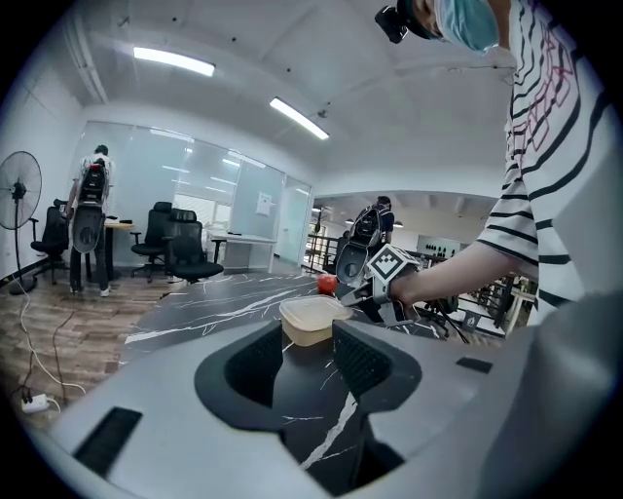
(1) Estimate how far from the lens the apple is. Measure in m. If it isn't there, say "can't see it".
Solution: 0.57 m
(2) Give the depth of the surface at 291,362 relative to the camera. Measure in m.
Solution: 0.22 m
(3) How much distance separates the camera from the surface at 236,187 in m?
Solution: 2.71 m
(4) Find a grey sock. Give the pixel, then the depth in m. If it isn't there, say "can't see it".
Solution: can't see it
